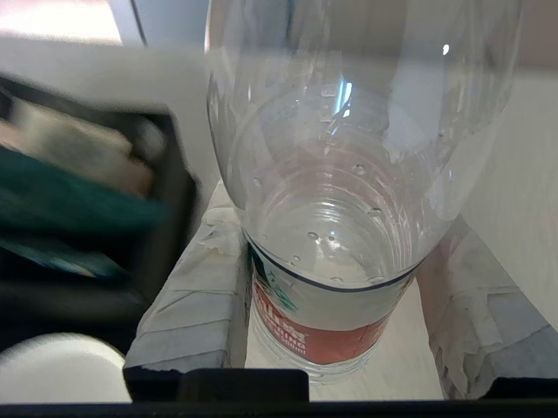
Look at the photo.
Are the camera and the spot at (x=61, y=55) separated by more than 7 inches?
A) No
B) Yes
B) Yes
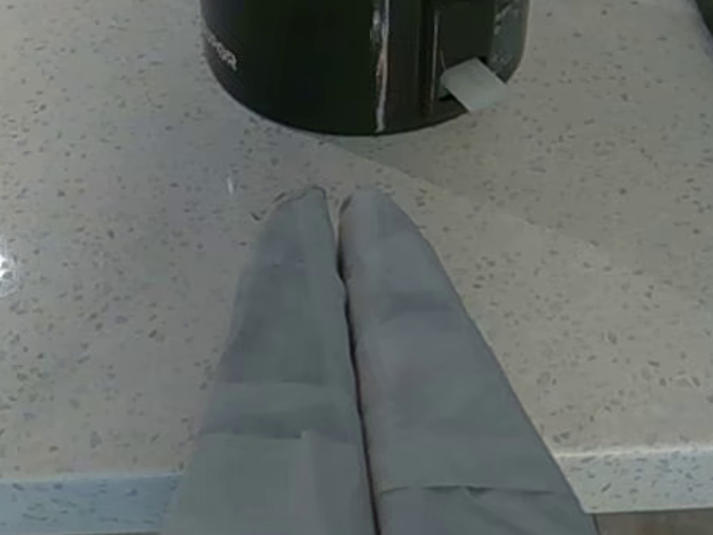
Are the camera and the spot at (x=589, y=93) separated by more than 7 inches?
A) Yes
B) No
A) Yes
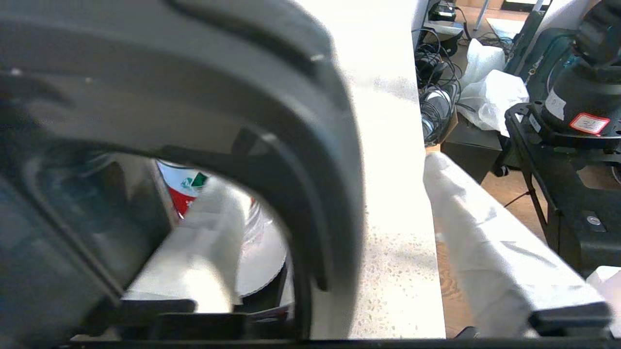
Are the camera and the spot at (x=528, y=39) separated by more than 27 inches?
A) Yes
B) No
A) Yes
